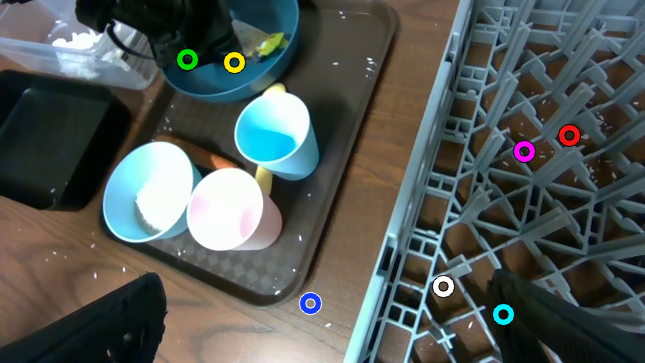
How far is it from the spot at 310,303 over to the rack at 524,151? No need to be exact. Around 27 cm.
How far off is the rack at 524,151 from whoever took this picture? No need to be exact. Around 33 cm.
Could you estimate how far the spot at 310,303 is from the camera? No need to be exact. Around 34 cm.
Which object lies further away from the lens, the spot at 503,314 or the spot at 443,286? The spot at 443,286.
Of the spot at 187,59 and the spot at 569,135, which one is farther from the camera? The spot at 187,59.
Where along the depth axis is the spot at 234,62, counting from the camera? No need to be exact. Around 46 cm.
